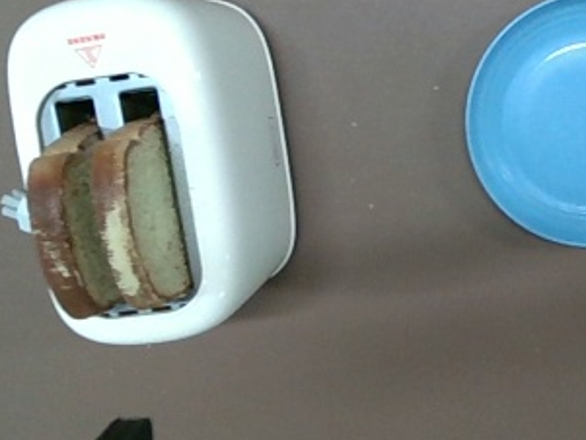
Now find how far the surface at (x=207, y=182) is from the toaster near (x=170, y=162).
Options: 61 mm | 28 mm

28 mm

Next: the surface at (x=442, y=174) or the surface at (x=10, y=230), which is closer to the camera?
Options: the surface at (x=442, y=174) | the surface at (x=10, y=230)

the surface at (x=442, y=174)

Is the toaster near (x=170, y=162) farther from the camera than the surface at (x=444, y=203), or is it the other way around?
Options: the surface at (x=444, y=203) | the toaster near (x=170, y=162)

the surface at (x=444, y=203)

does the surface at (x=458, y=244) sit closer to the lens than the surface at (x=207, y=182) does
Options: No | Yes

No

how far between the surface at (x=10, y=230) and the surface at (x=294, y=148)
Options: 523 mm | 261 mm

261 mm

